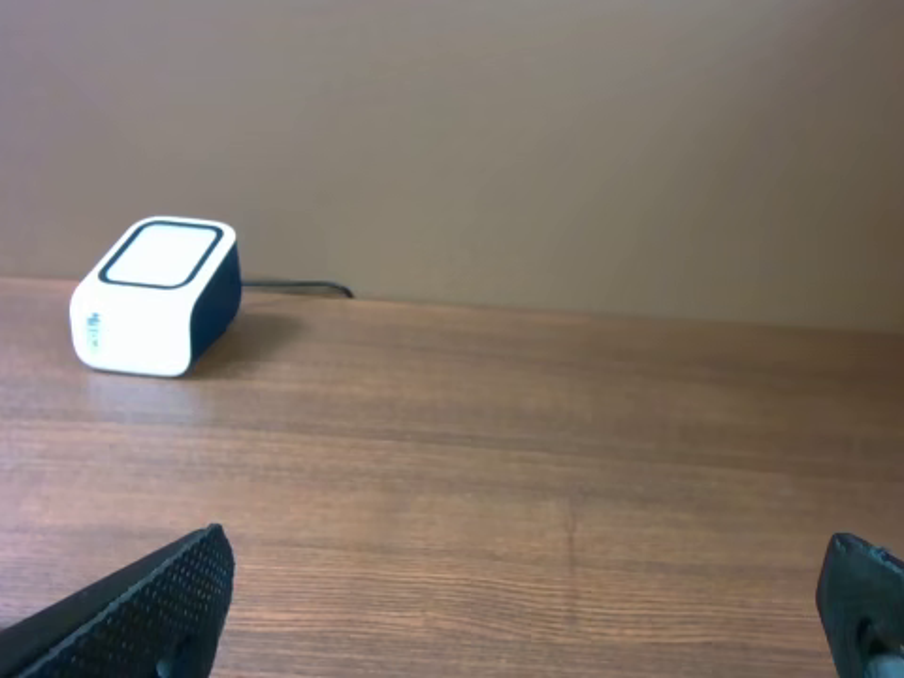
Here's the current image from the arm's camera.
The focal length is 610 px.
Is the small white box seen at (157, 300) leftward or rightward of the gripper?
Left.

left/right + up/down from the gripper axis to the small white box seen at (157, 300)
10.7 inches to the left, 3.5 inches down.

